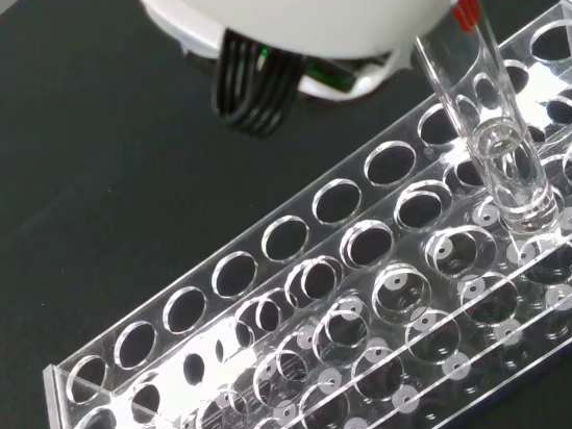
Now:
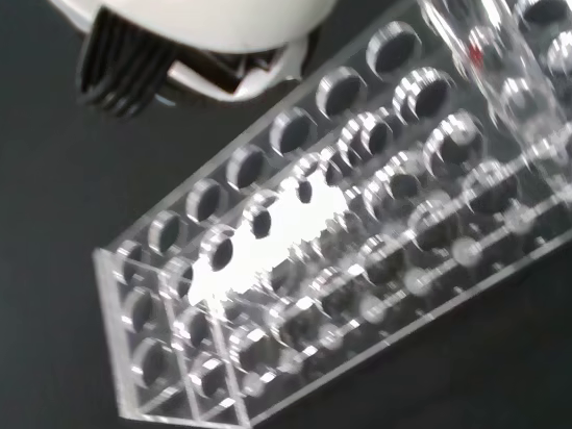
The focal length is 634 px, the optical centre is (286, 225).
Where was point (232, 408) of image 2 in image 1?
out of view
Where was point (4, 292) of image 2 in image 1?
out of view
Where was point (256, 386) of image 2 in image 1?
out of view
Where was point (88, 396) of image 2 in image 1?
out of view
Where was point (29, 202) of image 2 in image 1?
out of view
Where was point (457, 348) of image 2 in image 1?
out of view
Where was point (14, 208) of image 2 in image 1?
out of view
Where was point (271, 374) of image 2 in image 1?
out of view
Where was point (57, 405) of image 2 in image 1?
out of view
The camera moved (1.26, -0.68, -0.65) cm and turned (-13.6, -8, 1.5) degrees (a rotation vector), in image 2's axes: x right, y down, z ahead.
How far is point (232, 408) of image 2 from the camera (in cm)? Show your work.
Match in image 1: out of view, so can't triangulate
Depth by eye ~ 30.6 cm
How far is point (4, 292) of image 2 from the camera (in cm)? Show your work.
Match in image 1: out of view, so can't triangulate
Depth by eye ~ 45.6 cm
